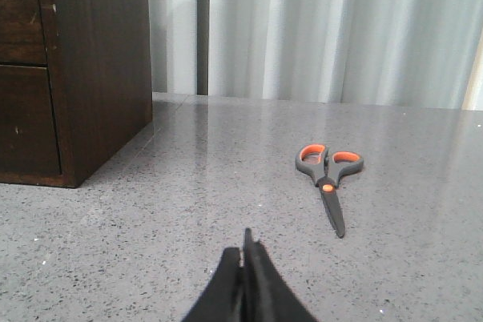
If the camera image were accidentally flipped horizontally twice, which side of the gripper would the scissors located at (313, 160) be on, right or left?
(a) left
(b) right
(b) right
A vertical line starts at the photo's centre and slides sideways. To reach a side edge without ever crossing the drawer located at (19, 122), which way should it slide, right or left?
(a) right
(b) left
(a) right
